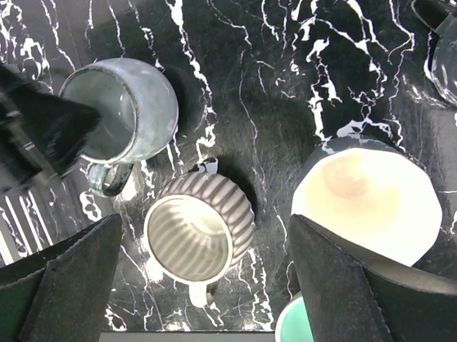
The approach depth from the fingertips to the grey-teal cup at <393, 204> is about 1.1 inches.
I need to move sideways to line up with the grey-teal cup at <393, 204>, and the move is 4.4 inches right.
